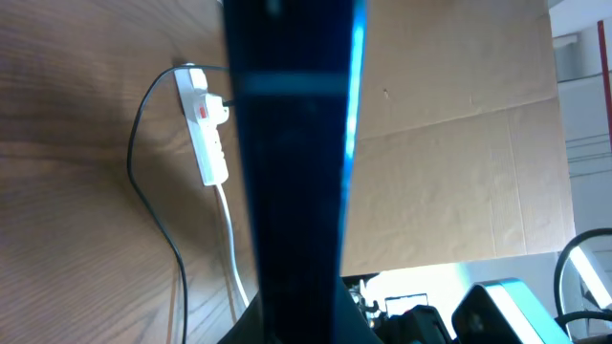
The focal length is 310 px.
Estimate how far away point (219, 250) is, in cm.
54.6
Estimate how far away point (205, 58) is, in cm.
63.7
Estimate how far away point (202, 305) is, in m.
0.466
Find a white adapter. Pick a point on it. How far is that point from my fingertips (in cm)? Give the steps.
Where the fingertips would meet: pixel (305, 282), depth: about 9.5 cm
White adapter: pixel (207, 114), depth: about 49.3 cm
Ahead = object depth - fingertip depth = 49.3 - 9.5 = 39.8 cm
Right of the fingertips: about -16.0 cm
Down from the fingertips: about -12.6 cm
Total distance = sqrt(ahead^2 + right^2 + down^2) = sqrt(39.8^2 + (-16.0)^2 + (-12.6)^2) = 44.7 cm
